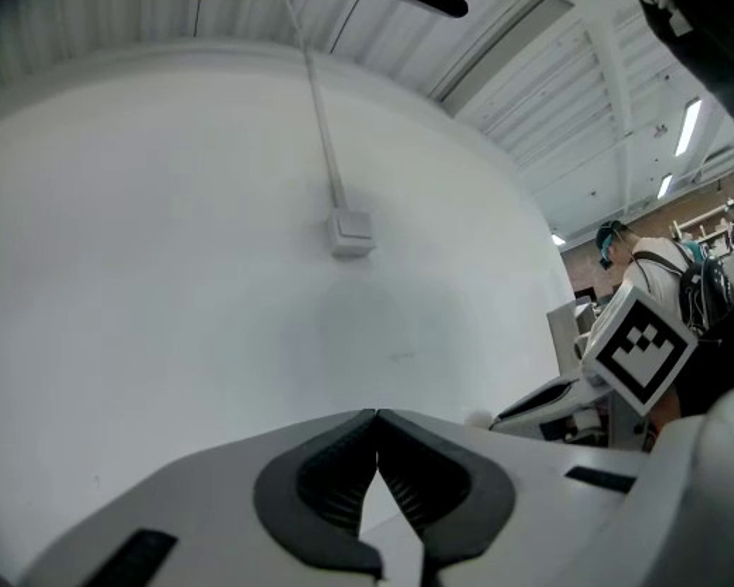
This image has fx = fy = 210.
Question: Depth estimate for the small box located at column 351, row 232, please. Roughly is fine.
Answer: approx. 15 inches

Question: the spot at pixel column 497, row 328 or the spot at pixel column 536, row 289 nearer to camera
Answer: the spot at pixel column 497, row 328

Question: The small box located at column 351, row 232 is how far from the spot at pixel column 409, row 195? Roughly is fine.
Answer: approx. 12 inches

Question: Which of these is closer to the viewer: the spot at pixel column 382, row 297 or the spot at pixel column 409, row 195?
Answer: the spot at pixel column 382, row 297

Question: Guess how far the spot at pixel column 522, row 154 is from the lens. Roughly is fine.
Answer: approx. 61 inches

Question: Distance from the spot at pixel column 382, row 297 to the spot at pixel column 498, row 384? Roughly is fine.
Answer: approx. 17 inches

